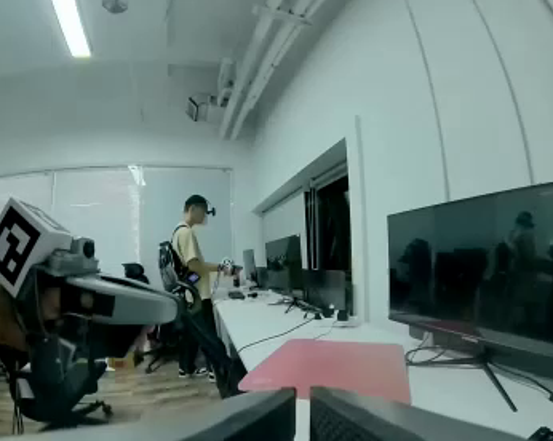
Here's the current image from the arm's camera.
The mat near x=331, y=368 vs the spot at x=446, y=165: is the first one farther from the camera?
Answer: No
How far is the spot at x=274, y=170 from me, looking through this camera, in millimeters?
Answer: 2583mm
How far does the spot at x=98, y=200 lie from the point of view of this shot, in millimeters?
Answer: 2779mm
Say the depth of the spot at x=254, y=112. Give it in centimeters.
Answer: 355.5cm
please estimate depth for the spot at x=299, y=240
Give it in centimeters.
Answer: 133.5cm
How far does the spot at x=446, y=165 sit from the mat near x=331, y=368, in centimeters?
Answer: 83.3cm
